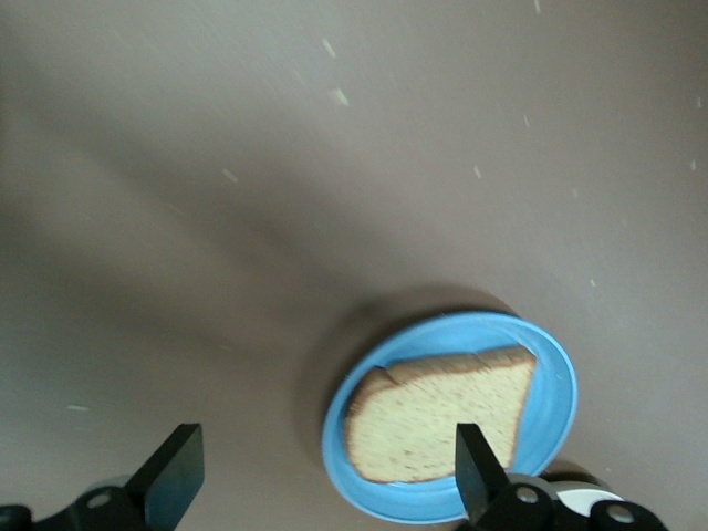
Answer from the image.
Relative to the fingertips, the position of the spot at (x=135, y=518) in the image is lower.
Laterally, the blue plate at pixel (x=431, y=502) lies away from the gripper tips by 7.0 cm to the right.
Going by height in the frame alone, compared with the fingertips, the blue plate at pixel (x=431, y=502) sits lower.
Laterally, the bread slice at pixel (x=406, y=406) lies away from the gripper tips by 4.4 cm to the right.
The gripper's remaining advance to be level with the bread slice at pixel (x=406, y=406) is 12.7 cm.
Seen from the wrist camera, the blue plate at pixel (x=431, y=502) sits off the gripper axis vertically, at 14.2 cm down.
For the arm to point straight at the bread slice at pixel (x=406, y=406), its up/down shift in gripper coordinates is 4.3 cm down.
